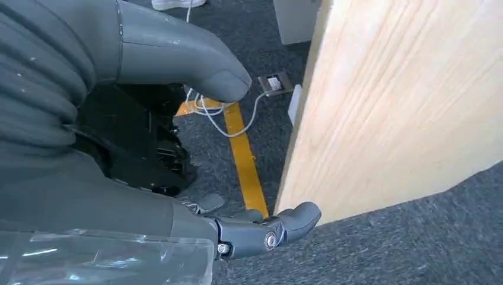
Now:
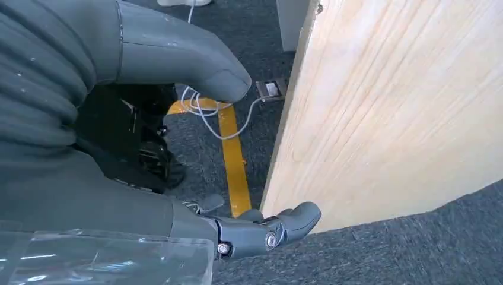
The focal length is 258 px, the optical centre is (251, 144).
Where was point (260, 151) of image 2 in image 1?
[268, 145]
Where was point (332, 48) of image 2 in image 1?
[350, 26]
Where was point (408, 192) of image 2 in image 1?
[423, 173]
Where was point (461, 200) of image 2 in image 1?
[474, 178]
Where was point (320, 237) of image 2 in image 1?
[336, 226]
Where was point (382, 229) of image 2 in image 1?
[398, 213]
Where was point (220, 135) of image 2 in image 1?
[228, 132]
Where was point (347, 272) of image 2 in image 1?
[366, 258]
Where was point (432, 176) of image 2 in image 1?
[446, 154]
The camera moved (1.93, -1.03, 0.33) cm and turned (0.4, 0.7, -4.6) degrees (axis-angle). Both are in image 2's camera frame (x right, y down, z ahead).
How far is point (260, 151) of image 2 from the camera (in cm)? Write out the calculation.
Same point in image 1: (268, 145)
Lens distortion: small
Corrected for the turn = (268, 145) rotated by (-0.4, -0.7, 4.6) degrees = (265, 148)
Parallax in x = 265 - 260 = 5 px, too small to triangulate
Depth by eye ≈ 96.2 cm
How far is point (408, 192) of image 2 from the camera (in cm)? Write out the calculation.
Same point in image 1: (423, 173)
Lens distortion: small
Corrected for the turn = (423, 173) rotated by (-0.4, -0.7, 4.6) degrees = (416, 188)
Parallax in x = 416 - 408 = 8 px, too small to triangulate
Depth by eye ≈ 59.4 cm
